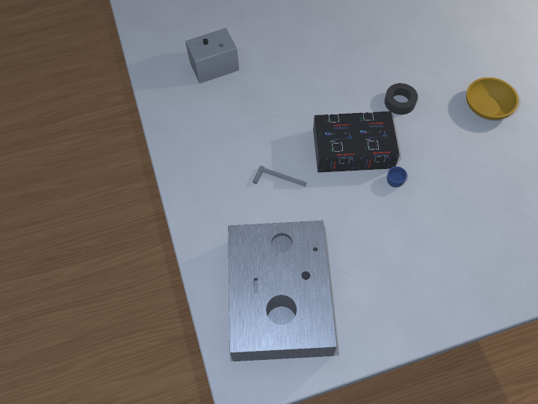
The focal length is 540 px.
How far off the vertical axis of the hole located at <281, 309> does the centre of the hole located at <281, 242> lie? 10cm.
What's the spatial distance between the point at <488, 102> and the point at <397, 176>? 24cm.
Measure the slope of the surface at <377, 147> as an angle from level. 0 degrees.
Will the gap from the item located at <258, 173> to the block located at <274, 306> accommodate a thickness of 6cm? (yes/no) Yes.
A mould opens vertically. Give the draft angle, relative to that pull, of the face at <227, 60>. 0 degrees.
